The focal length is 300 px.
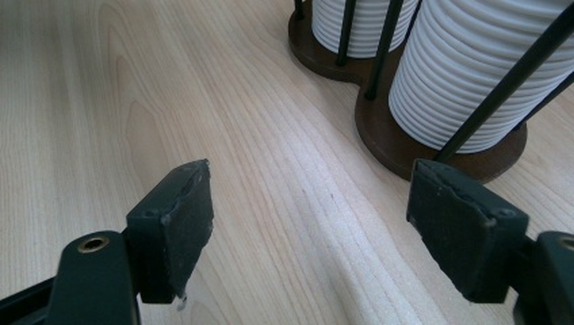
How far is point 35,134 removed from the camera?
21.7 cm

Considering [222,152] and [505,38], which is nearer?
[505,38]

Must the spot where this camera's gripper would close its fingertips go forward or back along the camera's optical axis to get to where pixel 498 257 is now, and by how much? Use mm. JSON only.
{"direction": "back", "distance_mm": 46}

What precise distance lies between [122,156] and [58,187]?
44mm

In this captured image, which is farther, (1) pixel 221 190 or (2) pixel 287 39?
(2) pixel 287 39

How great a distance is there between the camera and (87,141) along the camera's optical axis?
21.2 cm

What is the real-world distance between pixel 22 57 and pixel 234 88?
7.96 inches

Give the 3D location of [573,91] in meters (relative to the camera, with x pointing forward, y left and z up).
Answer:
(0.213, -0.209, 0.052)

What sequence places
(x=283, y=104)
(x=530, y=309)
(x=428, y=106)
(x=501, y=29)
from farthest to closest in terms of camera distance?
(x=283, y=104) → (x=428, y=106) → (x=501, y=29) → (x=530, y=309)

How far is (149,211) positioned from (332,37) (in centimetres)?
19.5

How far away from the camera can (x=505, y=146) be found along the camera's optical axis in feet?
0.587

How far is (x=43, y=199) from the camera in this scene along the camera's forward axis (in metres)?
0.190

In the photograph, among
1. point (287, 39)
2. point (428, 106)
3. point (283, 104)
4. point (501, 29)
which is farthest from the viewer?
point (287, 39)

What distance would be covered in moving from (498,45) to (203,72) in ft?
0.651

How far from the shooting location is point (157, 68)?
246 mm

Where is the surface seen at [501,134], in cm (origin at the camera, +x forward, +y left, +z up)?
(16.6, -12.2, 1.6)

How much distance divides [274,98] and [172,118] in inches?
3.03

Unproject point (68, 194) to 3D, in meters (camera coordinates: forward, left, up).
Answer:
(0.191, 0.143, -0.021)

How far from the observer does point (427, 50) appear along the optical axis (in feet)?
0.478

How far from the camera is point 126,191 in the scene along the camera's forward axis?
190 millimetres

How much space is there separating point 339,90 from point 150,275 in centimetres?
19.0

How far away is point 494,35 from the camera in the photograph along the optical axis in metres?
0.114

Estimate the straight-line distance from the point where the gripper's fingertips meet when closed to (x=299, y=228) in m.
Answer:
0.068

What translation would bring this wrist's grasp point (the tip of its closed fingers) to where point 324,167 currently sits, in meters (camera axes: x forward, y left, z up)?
(0.079, -0.016, 0.003)

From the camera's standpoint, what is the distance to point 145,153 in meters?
0.204

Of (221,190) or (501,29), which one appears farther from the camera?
(221,190)

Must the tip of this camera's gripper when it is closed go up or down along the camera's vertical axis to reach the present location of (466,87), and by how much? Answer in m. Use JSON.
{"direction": "up", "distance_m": 0.042}
